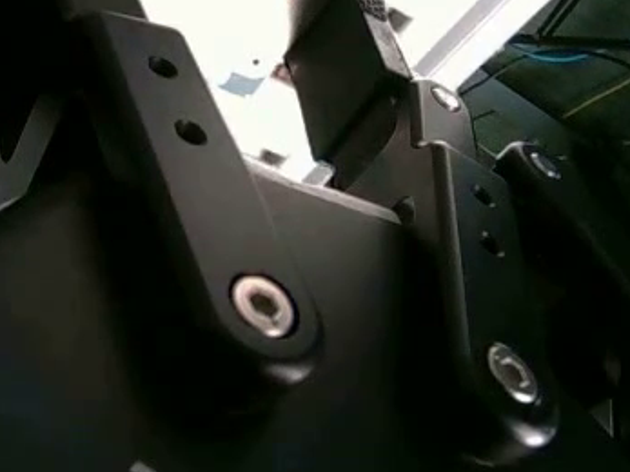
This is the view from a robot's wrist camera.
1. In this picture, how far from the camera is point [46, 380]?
around 0.063 meters
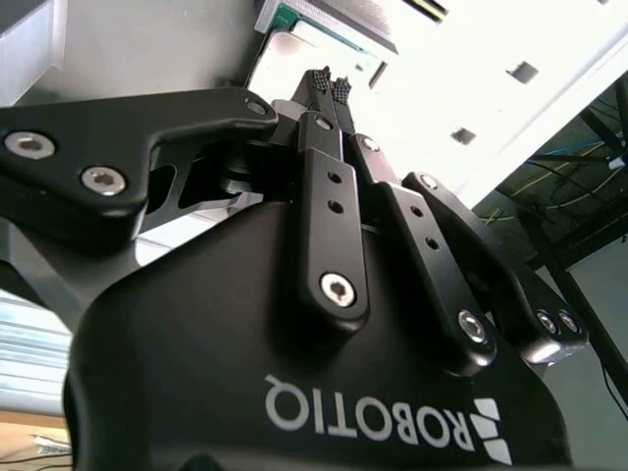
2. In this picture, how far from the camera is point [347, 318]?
around 0.067 meters
